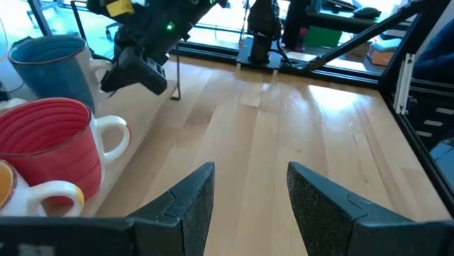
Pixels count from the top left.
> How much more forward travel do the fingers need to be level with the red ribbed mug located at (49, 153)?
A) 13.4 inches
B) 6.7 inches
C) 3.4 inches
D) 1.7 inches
C
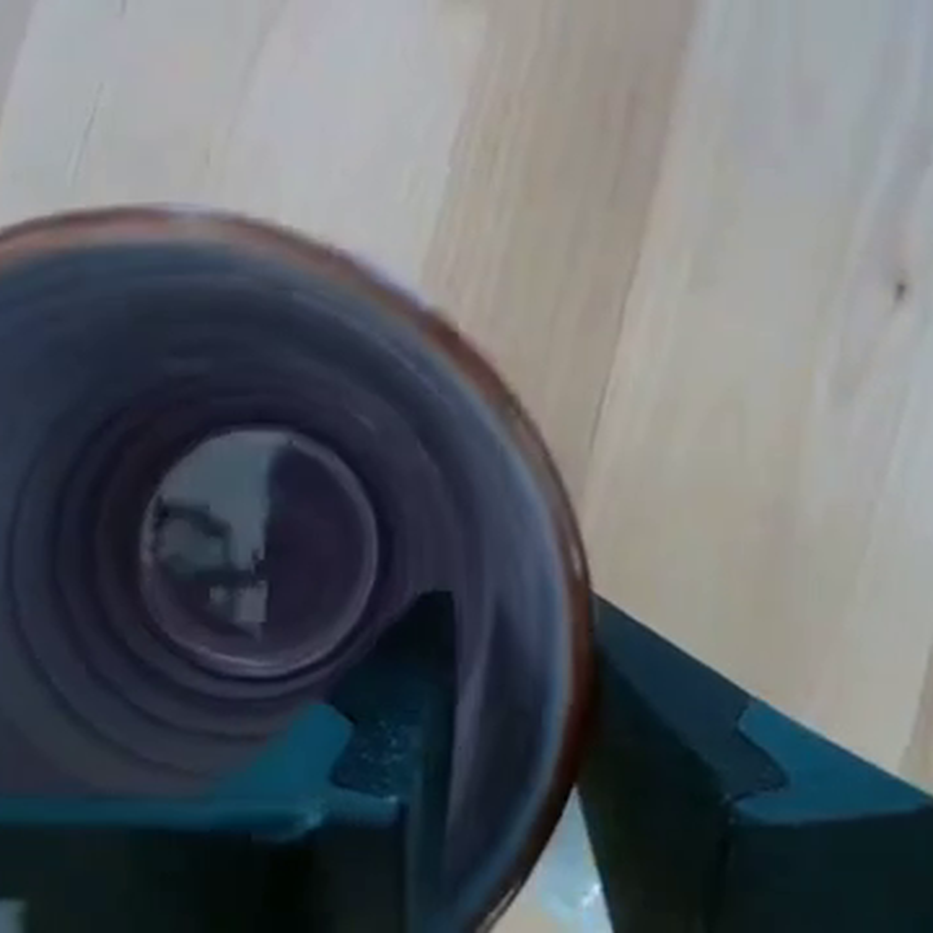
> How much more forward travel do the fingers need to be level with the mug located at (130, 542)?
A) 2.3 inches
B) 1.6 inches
A
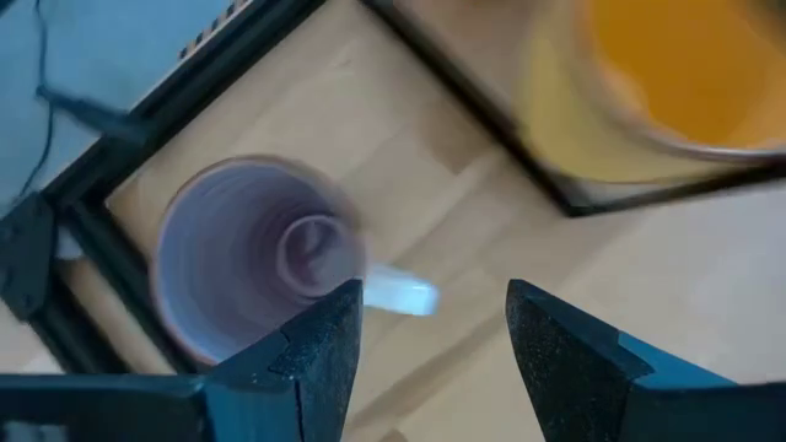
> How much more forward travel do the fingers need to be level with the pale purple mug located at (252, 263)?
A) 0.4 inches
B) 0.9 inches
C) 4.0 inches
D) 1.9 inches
C
